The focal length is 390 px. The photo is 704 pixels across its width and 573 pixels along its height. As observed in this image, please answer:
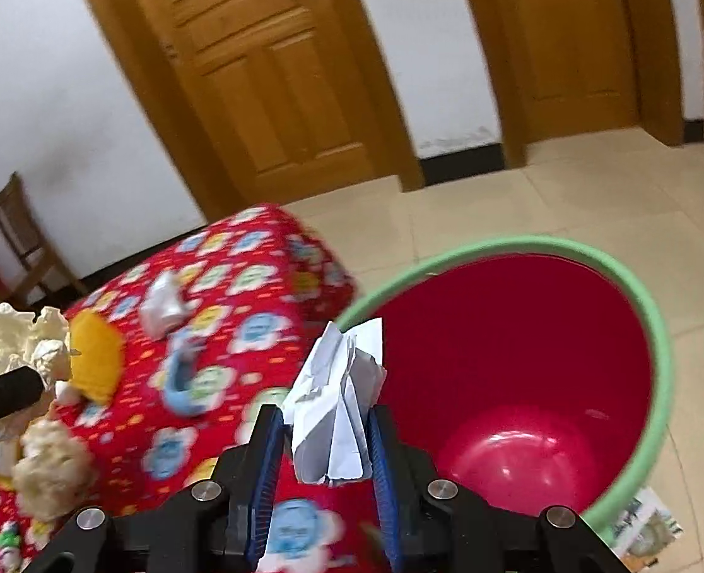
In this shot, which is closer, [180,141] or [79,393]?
[79,393]

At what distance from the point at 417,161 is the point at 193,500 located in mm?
1560

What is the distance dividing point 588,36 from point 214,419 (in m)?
1.975

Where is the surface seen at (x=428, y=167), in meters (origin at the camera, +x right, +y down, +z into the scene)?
(0.309, -0.481, 1.511)

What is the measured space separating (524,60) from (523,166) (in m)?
0.490

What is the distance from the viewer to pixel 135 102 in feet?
4.375

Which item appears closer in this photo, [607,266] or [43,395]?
[43,395]

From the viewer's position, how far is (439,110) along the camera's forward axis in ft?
4.464

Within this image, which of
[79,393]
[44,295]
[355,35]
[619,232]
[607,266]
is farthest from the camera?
[44,295]

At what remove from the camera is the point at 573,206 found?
117.8 centimetres

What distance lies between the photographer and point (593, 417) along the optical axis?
30.8cm

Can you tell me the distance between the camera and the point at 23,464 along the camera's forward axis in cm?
17.0

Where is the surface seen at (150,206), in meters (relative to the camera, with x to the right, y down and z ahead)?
(-0.962, -0.399, 1.677)

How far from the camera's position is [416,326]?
1.109 ft

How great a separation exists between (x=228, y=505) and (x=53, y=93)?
80.06 inches

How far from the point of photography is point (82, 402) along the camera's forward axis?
269 mm

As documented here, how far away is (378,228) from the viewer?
1.440 meters
